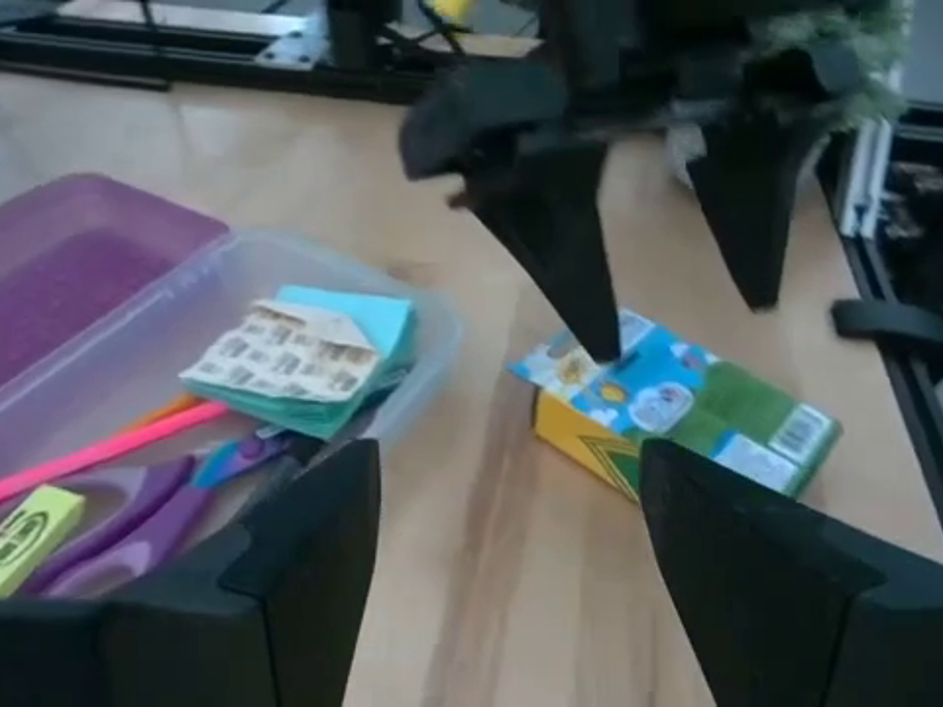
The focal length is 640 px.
Question: How far do I shift left or right to line up with the case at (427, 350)? In m, please.
Answer: Approximately 0.023 m left.

Question: Which side of the fingers is the small colourful square pack on, and how far over? In m, please.
Answer: 0.079 m left, approximately.

Question: How far ahead of your fingertips is the crayon box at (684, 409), counting only the way the gripper faces? In m, please.
Answer: About 0.130 m, forward only.

Question: Give the depth of the small colourful square pack relative to the camera. In m, please.
Answer: Around 0.271 m.

Question: What's the forward offset of the case from the fingertips along the tool axis? In m, please.
Answer: Around 0.163 m forward.

Question: How far does the TCP still need to travel forward to reach the level of the pink pencil? In m, please.
Answer: Around 0.119 m forward.

Question: How should I move, left or right, to get my gripper in line with the crayon box?
Answer: Confirmed: right.

Question: Do I correct left or right to get aligned with the pink pencil?
Answer: Confirmed: left.

